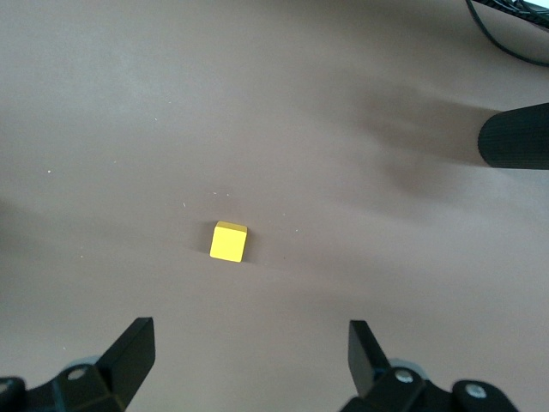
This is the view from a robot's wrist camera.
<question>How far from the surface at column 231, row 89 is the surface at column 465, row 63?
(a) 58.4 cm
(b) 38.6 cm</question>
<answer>b</answer>
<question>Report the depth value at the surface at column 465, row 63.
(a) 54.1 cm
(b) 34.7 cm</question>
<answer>a</answer>
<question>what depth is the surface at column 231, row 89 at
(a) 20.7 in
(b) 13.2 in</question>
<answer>a</answer>
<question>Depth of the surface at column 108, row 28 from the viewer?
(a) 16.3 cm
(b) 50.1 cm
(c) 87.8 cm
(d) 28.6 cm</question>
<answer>b</answer>
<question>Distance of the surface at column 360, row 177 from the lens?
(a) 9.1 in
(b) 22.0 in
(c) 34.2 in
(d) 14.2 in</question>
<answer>b</answer>
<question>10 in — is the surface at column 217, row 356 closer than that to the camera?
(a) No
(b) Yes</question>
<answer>a</answer>
